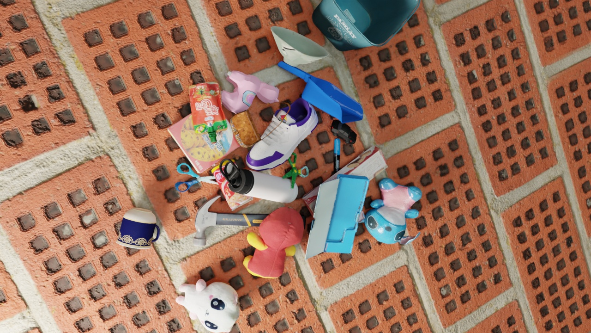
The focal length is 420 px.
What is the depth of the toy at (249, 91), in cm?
113.6
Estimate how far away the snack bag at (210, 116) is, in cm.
108.2
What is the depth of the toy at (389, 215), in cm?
127.0
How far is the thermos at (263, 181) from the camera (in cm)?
111.6
